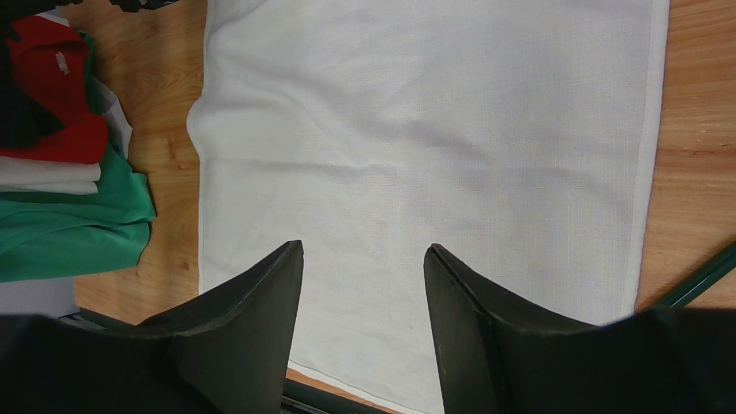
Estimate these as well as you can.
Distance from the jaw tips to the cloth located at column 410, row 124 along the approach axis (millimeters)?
198 millimeters
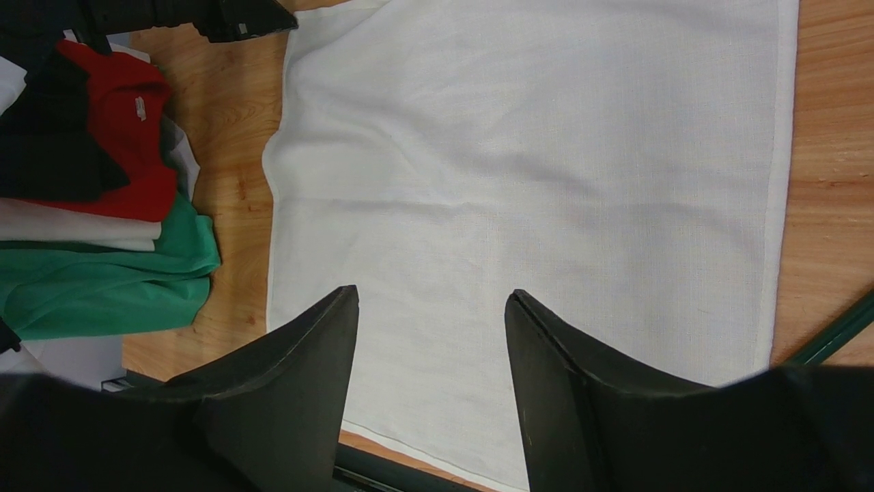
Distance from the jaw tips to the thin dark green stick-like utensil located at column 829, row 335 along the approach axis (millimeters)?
40 millimeters
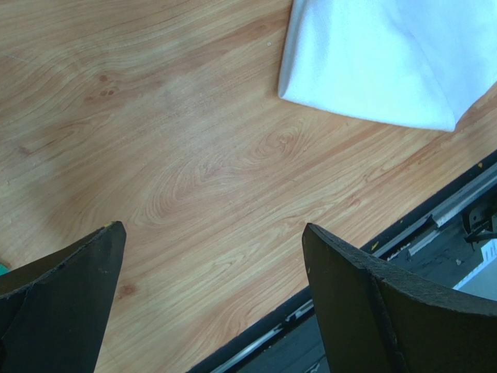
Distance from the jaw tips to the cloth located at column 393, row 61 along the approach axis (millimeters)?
251 millimeters
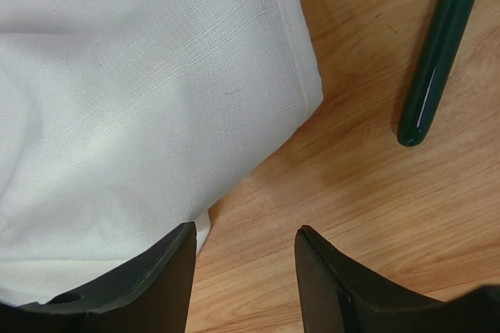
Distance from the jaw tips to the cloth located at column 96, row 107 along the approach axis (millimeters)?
66 millimeters
